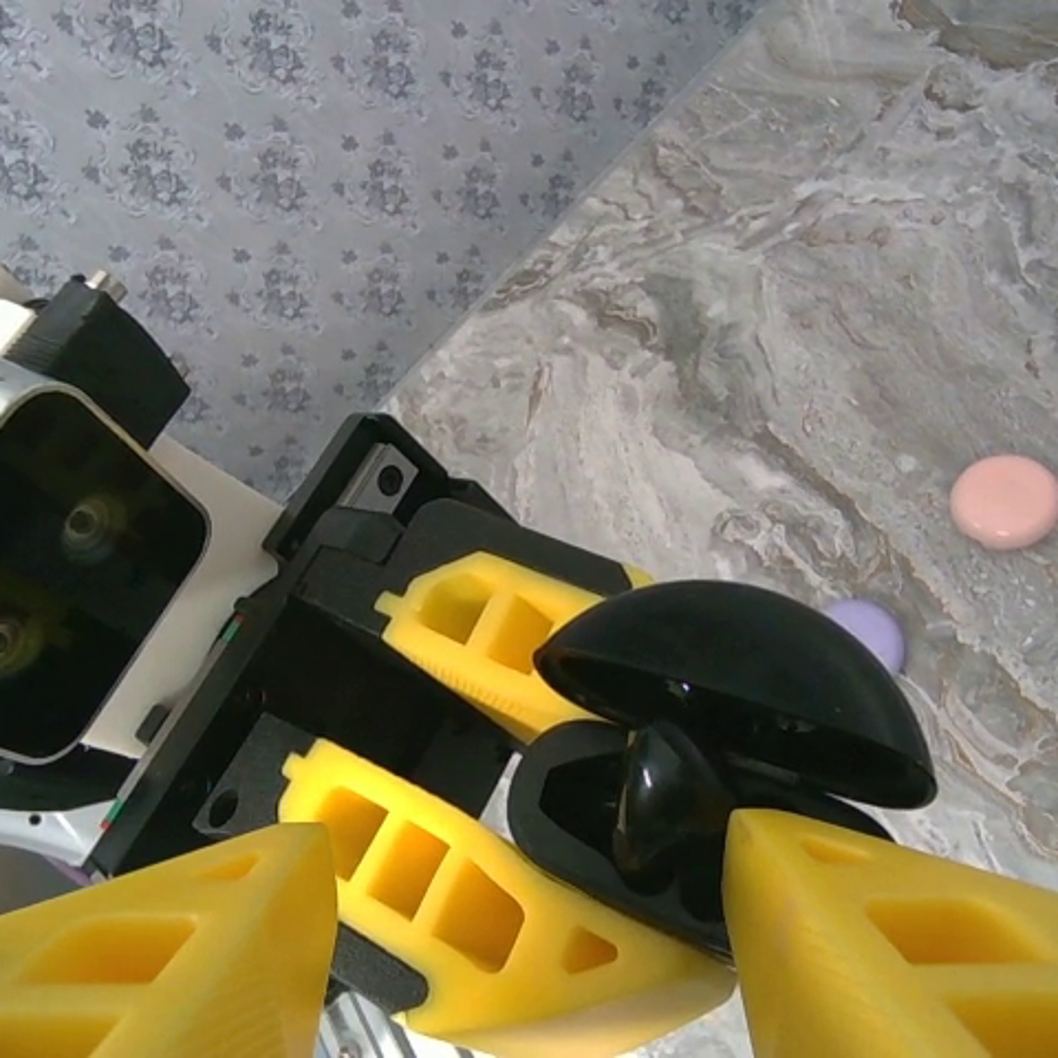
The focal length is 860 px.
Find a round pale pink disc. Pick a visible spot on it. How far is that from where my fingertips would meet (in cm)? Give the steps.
Where the fingertips would meet: at (528, 855), depth ≈ 9.3 cm
Round pale pink disc: at (1008, 501), depth ≈ 42.2 cm
Forward = object depth − fingertip depth = 42.2 − 9.3 = 32.9 cm
Right of the fingertips ≈ 24.0 cm
Down from the fingertips ≈ -4.9 cm
Distance = √(forward² + right² + down²) = √(32.9² + 24.0² + (-4.9)²) = 41.0 cm
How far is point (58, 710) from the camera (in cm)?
11.4
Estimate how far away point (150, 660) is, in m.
0.146
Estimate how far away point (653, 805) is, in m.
0.096
